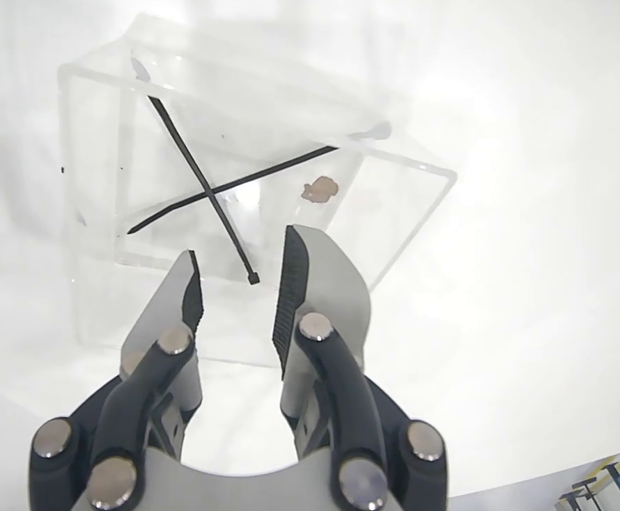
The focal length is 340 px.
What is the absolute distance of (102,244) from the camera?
135mm

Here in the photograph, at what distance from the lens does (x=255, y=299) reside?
0.176 meters

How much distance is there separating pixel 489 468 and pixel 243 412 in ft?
1.142

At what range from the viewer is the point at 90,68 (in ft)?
0.298

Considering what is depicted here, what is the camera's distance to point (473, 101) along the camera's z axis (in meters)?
0.126

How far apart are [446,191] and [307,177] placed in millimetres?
62

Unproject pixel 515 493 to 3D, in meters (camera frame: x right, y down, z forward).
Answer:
(1.760, 2.056, 3.134)

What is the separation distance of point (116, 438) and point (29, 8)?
0.385 ft

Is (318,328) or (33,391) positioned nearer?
(318,328)

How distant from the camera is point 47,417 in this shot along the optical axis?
0.725 ft

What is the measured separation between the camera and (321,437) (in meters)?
0.070

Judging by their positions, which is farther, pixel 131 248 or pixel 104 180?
pixel 131 248

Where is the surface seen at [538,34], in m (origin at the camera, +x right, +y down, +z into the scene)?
(0.076, -0.073, 0.114)

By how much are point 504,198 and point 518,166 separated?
0.051ft

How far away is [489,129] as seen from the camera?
0.135 meters

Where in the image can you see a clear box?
(96,149)

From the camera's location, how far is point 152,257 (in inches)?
5.75

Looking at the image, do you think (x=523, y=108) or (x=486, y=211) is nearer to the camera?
(x=523, y=108)
